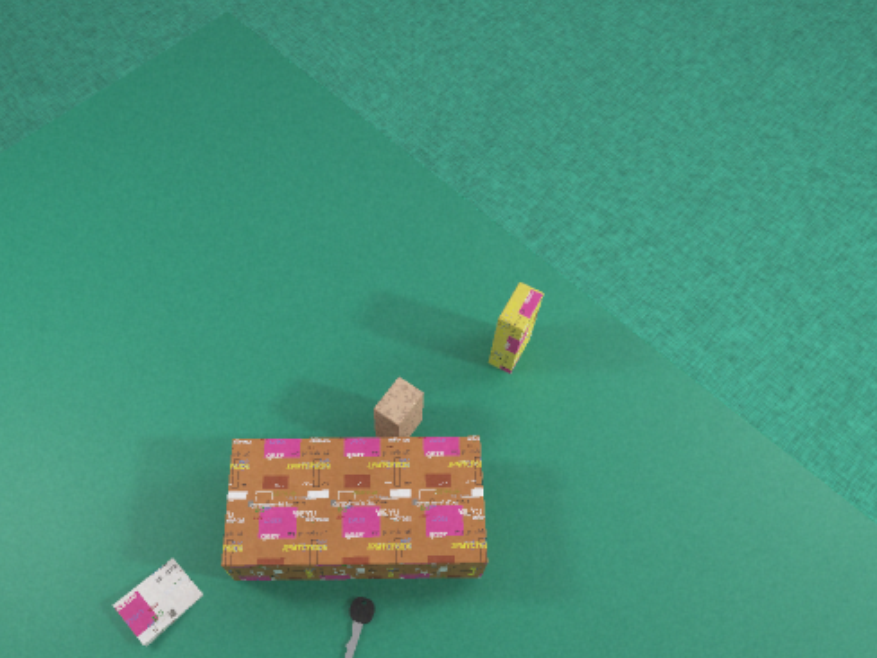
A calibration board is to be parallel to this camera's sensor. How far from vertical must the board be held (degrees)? 62 degrees
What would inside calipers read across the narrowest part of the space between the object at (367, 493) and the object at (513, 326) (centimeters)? 10 cm
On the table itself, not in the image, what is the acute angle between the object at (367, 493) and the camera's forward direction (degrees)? 83 degrees
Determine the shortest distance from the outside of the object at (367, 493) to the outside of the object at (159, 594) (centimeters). 3 cm
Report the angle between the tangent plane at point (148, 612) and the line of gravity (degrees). 80 degrees
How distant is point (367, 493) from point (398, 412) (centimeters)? 8 cm
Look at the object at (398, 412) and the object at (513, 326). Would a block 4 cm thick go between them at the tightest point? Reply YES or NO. YES
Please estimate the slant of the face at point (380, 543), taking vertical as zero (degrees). 90 degrees
